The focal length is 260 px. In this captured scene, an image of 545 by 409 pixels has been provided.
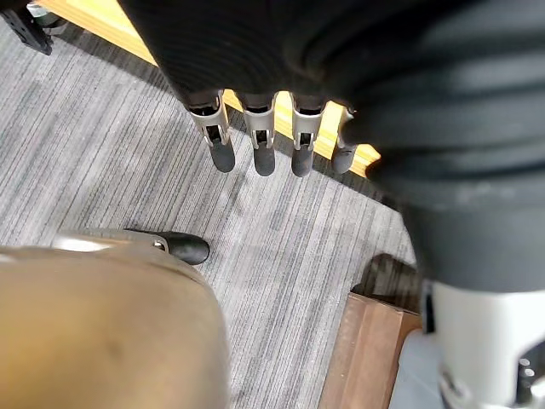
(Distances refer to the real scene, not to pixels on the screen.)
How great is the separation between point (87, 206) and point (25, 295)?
46.5 centimetres

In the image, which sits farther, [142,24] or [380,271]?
[380,271]

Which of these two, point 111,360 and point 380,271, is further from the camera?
point 380,271

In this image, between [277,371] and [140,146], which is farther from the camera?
[277,371]

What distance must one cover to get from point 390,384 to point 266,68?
1.874 ft

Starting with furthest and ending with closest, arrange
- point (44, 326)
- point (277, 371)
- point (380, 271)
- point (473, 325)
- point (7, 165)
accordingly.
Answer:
1. point (380, 271)
2. point (277, 371)
3. point (7, 165)
4. point (44, 326)
5. point (473, 325)

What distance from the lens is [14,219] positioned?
0.463m

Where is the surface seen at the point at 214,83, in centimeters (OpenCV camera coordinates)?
(-2.1, -4.1, 8.1)

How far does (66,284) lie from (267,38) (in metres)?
0.149

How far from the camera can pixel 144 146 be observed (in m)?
0.532

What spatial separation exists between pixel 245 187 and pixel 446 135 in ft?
1.856

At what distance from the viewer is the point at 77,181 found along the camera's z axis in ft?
1.617

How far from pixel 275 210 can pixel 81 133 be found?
1.392 feet

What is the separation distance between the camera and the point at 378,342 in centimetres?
52.3

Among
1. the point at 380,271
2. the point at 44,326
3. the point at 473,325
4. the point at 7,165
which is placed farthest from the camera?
the point at 380,271

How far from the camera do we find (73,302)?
12.2 cm

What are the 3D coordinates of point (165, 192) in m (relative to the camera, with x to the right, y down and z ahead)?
(-0.243, -0.044, 0.539)

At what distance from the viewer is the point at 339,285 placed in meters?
0.668

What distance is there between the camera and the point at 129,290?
0.150 m

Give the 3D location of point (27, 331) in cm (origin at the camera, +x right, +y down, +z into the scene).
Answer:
(-10.1, 4.7, 10.1)

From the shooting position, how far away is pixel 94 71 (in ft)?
1.681

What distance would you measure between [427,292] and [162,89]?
0.631 m

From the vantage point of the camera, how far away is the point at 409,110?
1.83 inches
